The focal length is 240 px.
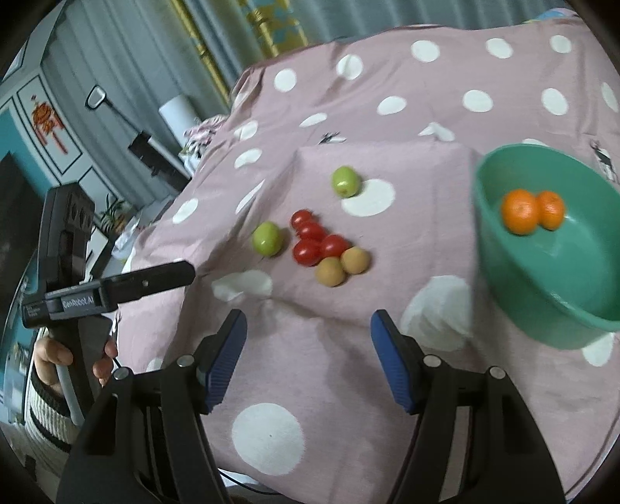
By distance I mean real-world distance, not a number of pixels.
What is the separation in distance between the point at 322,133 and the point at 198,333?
43.9 cm

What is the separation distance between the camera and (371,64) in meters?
0.44

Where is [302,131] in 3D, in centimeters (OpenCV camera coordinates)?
(-2.2, -28.6, 50.5)

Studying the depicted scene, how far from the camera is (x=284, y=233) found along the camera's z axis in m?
0.30

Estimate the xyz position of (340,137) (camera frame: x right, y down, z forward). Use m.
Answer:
(0.057, -0.224, 0.420)

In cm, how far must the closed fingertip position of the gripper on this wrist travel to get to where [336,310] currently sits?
8.1

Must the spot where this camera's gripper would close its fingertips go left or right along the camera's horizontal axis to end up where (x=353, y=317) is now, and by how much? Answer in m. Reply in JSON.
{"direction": "right", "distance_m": 0.035}

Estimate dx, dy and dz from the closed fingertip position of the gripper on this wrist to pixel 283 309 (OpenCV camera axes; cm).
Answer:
(-2.4, 0.9, 5.9)

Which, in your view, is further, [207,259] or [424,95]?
[424,95]

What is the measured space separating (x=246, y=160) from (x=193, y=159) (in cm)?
35.9

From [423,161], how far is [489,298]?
8.31 inches

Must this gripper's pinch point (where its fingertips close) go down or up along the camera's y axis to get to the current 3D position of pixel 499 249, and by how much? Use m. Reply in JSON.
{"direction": "up", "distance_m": 0.039}

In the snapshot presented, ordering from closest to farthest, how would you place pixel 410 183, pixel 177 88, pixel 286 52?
pixel 410 183 < pixel 286 52 < pixel 177 88

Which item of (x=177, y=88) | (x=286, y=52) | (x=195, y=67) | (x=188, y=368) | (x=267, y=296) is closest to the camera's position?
(x=188, y=368)

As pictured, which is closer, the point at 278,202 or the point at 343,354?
the point at 343,354

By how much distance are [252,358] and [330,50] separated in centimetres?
66.7

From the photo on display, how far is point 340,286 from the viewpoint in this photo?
0.722 ft

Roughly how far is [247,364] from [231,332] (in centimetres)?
10.7

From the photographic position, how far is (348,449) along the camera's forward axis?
120 millimetres

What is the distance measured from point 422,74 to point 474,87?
0.413 ft

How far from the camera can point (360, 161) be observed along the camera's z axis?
0.33 metres

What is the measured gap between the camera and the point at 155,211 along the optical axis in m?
1.69

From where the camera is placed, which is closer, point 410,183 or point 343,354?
point 343,354

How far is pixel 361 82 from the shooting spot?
1.550 feet

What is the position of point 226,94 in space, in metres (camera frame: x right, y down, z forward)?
(-0.432, -0.813, 0.962)

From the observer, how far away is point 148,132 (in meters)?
1.19

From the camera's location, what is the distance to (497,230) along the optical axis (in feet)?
0.38
